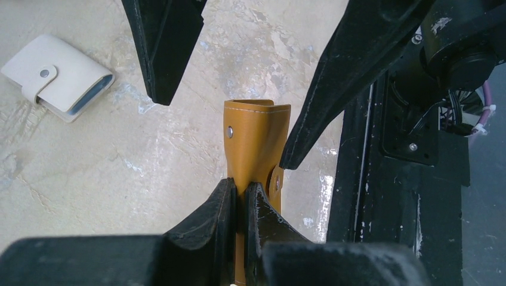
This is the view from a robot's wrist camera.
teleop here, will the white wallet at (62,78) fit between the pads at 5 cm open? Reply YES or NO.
NO.

